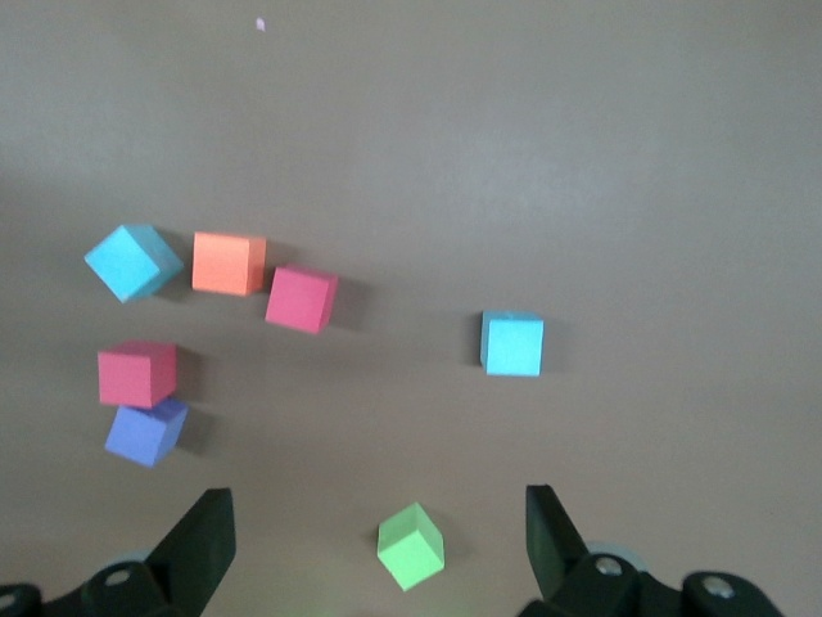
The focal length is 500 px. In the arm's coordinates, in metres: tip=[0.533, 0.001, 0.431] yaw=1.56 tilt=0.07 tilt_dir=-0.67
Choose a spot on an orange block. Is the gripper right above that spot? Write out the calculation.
Orange block: pixel (229, 262)
Where the gripper would land: (418, 297)
Offset right in the picture: about -0.198 m
Offset up in the picture: about 0.047 m
Picture right, in the arm's axes = (cos(yaw), sin(yaw)) = (cos(1.56), sin(1.56)) = (0.011, 1.000)
Picture up, in the arm's axes = (-sin(yaw), cos(yaw)) = (-1.000, 0.011)
Move = offset right * picture right + offset up * picture up = -0.198 * (0.011, 1.000) + 0.047 * (-1.000, 0.011) = (-0.049, -0.197) m
New position = tip + move = (0.533, 0.001) + (-0.049, -0.197) = (0.484, -0.196) m
Distance to move = sqrt((-0.049)^2 + (-0.197)^2) = 0.203 m
Lined up (within 0.02 m)? 0.203 >= 0.02, so no
